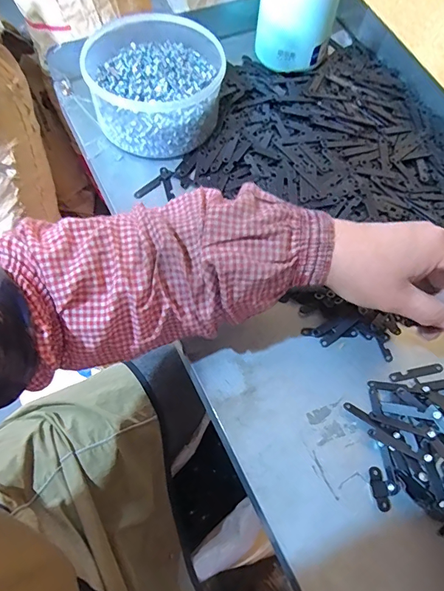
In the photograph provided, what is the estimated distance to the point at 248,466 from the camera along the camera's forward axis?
1.063ft

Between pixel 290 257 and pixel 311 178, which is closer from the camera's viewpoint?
pixel 290 257

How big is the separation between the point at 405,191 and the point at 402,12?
4.415ft

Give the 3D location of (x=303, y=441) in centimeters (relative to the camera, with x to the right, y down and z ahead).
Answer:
(7.0, 12.5, 33.8)

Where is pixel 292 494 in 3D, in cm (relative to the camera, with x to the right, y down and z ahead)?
(5.7, 16.1, 31.3)

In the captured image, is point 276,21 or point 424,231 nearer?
point 424,231

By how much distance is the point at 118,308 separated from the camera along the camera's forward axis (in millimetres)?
289

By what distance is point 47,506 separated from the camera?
1.415 ft

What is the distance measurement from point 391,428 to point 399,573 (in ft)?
0.368

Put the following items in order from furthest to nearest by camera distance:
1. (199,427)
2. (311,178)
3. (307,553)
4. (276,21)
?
(199,427) > (276,21) > (311,178) > (307,553)

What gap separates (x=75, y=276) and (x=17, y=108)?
3.321ft

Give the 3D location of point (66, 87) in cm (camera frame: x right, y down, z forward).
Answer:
(-19.3, -25.1, 55.8)

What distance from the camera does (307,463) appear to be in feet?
1.074

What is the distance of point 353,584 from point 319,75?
0.567 m

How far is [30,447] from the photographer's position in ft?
1.550

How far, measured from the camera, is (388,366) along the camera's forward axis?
1.247 ft

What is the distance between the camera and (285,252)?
0.296 metres

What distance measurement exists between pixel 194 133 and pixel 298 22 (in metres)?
0.182

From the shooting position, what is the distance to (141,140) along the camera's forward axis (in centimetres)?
48.5

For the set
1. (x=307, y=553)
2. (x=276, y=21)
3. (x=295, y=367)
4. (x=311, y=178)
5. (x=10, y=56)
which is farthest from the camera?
(x=10, y=56)

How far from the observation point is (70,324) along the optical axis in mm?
288

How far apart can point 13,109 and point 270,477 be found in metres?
1.118

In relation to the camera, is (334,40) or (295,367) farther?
(334,40)
